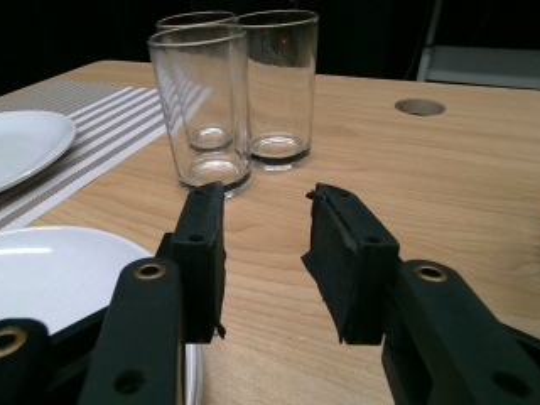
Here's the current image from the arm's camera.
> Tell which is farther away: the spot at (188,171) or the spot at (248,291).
The spot at (188,171)
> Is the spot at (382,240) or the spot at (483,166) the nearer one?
The spot at (382,240)
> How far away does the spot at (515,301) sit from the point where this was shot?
19.0 centimetres
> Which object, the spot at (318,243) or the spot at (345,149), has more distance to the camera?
The spot at (345,149)
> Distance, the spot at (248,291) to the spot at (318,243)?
10.4 centimetres
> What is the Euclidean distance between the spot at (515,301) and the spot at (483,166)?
14.0 centimetres
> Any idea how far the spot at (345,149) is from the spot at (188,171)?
14.5 centimetres
